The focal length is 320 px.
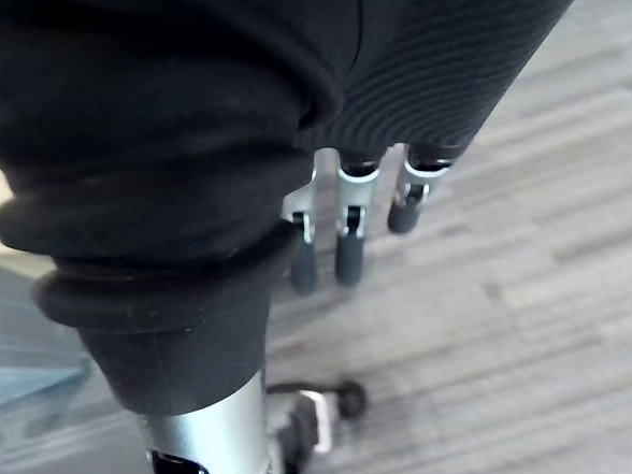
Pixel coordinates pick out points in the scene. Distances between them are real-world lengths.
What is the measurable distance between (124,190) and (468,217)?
623 mm

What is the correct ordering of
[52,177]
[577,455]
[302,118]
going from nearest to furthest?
[52,177] → [302,118] → [577,455]

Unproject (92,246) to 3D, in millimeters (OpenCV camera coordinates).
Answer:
(-43, 2, 63)

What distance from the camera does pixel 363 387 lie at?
527 mm

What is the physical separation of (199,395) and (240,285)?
1.81 inches

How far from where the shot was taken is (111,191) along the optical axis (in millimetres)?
62

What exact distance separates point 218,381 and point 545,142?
0.749 meters

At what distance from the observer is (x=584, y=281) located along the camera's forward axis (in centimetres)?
54.4

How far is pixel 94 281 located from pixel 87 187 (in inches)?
0.91

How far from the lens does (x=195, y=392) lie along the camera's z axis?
100 millimetres

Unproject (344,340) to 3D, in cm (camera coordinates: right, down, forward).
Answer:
(4.9, 17.6, 55.3)

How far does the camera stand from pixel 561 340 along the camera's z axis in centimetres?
51.9

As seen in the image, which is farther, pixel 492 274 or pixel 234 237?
pixel 492 274

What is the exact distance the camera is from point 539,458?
472mm

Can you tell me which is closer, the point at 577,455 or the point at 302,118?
the point at 302,118

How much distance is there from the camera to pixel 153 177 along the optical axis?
2.44 inches

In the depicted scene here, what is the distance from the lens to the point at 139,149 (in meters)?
0.061

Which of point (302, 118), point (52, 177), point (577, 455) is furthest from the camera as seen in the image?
point (577, 455)

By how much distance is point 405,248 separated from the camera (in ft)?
1.941

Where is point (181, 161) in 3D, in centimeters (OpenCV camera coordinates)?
(-2.6, -1.5, 6.3)

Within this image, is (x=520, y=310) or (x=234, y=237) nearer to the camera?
(x=234, y=237)

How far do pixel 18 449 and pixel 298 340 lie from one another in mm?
525

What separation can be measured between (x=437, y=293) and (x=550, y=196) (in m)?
0.282
